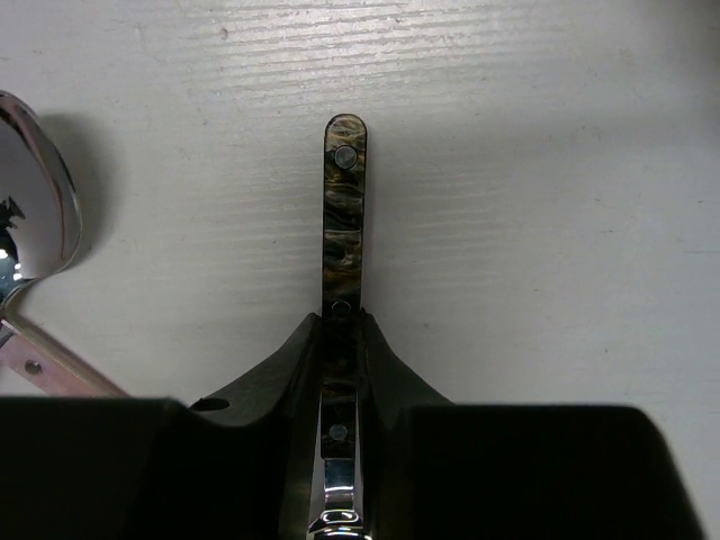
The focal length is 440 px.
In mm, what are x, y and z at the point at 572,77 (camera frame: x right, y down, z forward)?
(62, -59, 128)

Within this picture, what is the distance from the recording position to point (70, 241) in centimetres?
13.3

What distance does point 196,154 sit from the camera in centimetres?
13.7

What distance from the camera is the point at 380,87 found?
0.130 metres

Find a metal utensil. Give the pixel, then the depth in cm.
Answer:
(344, 190), 13.2 cm

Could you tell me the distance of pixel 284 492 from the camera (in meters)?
0.069

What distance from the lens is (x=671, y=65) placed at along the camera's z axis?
126 mm

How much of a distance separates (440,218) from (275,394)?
0.084 meters

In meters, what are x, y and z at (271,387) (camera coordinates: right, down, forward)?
(-0.017, 0.021, 0.085)

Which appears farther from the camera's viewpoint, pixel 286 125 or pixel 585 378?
pixel 585 378

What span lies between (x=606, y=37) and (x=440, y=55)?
48 mm

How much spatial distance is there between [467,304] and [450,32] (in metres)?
0.084

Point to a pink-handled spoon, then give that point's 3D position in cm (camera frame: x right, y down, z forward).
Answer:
(33, 214), at (-9.3, -1.8, 12.4)

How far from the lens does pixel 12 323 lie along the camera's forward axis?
15.4cm

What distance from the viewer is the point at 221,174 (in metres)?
0.139

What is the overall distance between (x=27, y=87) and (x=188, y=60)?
1.98 inches

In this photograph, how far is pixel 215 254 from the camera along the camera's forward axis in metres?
0.147

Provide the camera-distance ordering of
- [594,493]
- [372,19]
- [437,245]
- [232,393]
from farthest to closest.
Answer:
[437,245], [372,19], [232,393], [594,493]

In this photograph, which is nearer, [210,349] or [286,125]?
[286,125]
